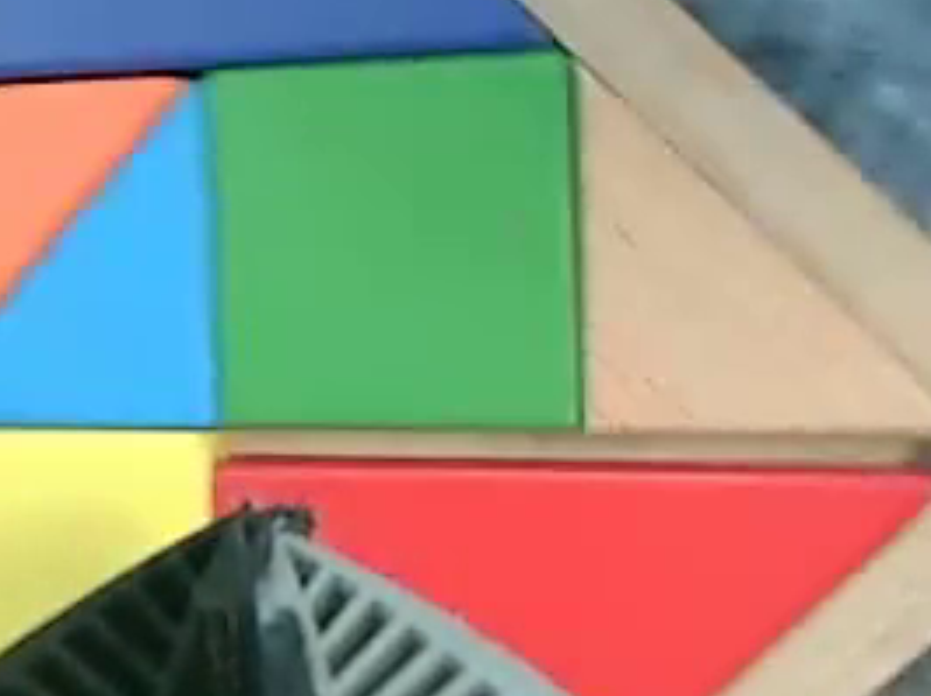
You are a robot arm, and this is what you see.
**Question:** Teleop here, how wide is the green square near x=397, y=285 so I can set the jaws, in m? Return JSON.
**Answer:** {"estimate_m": 0.034}

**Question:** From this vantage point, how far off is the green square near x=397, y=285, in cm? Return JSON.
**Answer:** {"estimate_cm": 15.1}

